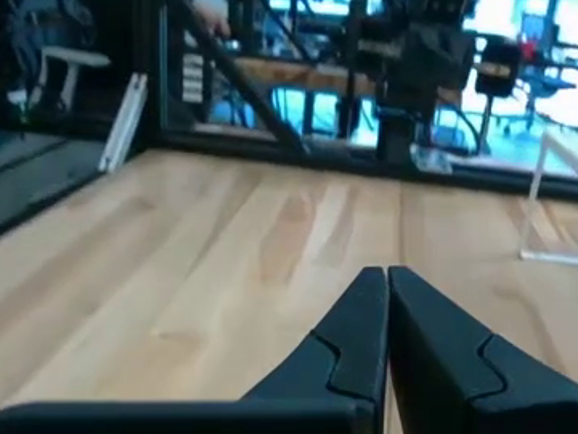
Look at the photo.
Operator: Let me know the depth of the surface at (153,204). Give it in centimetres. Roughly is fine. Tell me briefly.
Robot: About 61 centimeters.
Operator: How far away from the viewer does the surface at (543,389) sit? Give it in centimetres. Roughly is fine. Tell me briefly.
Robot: Somewhere near 6 centimeters.
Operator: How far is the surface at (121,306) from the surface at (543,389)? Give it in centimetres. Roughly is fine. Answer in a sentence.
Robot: They're about 40 centimeters apart.
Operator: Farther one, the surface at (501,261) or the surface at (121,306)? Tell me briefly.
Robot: Looks like the surface at (501,261).
